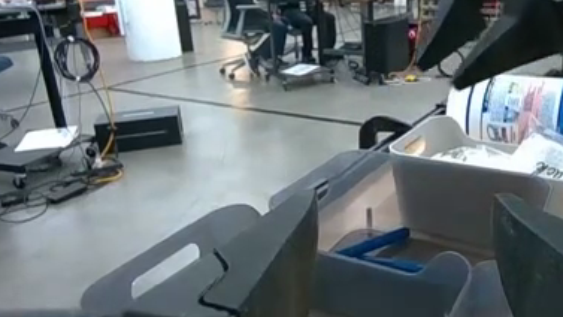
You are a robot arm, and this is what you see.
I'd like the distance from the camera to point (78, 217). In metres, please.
About 2.16 metres.

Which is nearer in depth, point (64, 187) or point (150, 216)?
Point (150, 216).

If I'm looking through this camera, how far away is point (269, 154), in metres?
About 2.37 metres.

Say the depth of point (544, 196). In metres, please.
About 0.31 metres.

